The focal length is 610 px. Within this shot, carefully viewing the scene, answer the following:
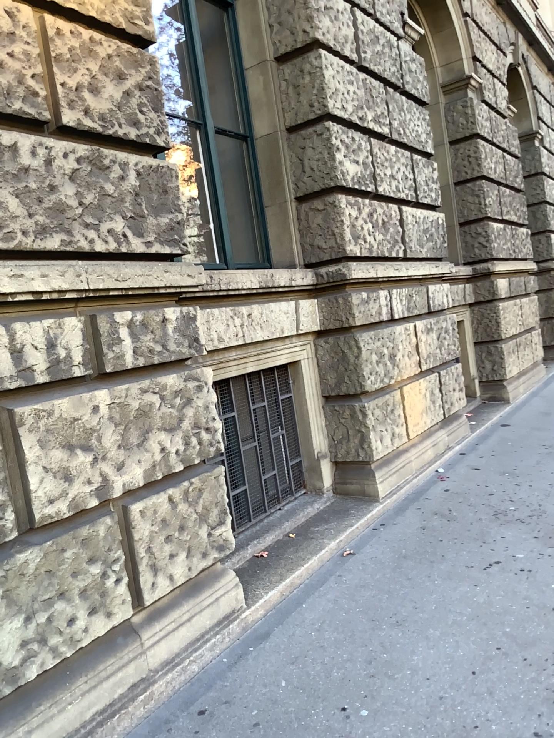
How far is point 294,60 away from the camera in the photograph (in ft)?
14.7

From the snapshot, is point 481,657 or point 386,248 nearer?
point 481,657

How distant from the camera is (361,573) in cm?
351

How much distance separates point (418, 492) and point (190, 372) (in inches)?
99.7

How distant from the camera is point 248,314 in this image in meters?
3.92

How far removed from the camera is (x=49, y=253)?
235cm

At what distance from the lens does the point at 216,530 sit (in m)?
3.05

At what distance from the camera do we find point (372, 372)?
4688mm

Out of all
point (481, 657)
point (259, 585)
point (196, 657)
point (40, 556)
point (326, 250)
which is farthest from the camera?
point (326, 250)

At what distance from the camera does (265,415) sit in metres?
4.28

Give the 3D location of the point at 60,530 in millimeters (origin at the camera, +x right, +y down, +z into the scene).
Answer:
(-807, 637, 2293)

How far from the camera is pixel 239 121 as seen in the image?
4.62 metres

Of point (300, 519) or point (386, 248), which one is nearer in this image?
point (300, 519)

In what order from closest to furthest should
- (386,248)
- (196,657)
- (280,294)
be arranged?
(196,657) → (280,294) → (386,248)

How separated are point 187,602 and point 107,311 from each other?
1.39 metres

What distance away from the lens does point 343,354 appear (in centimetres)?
463

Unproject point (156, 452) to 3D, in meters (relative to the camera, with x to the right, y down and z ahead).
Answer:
(-0.53, 0.41, 2.72)

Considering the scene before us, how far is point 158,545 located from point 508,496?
8.98 ft

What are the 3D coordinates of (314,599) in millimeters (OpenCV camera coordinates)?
(208, 1278, 3268)

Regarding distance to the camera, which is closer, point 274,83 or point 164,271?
point 164,271

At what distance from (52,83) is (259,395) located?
2.36m

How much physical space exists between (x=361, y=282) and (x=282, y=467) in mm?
1533

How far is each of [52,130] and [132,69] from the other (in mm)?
605
